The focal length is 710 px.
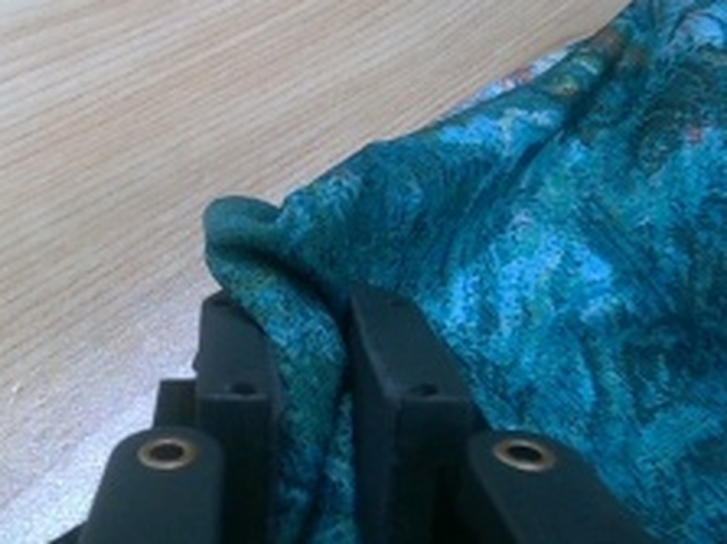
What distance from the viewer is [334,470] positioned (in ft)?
0.30

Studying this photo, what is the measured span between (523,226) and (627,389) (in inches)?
1.26

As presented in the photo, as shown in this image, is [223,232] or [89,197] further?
[89,197]

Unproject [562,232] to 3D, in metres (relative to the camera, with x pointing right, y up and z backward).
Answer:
(0.031, 0.006, -0.122)

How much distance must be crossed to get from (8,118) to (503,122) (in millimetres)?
95

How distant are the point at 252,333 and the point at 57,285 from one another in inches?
1.74

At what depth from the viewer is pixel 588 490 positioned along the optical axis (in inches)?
2.73

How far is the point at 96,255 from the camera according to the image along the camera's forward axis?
0.394ft

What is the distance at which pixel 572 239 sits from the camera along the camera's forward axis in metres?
0.12

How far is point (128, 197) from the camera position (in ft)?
0.42

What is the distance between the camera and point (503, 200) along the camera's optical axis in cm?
12.5

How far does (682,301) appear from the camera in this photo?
4.40 inches

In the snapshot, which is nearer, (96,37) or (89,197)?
(89,197)

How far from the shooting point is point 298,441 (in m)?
0.09

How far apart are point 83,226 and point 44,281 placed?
1.4cm

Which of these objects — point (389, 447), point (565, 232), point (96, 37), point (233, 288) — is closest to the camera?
point (389, 447)

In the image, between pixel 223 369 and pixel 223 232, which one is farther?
pixel 223 232

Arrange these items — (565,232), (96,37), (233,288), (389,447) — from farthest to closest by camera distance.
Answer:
(96,37)
(565,232)
(233,288)
(389,447)

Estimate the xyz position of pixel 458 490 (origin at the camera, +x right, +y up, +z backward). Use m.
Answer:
(0.010, -0.023, -0.076)

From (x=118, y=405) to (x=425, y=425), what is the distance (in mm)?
52

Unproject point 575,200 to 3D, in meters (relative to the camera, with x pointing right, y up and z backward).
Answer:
(0.035, 0.012, -0.128)

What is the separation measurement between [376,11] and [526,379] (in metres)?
0.11

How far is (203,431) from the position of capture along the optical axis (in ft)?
0.24
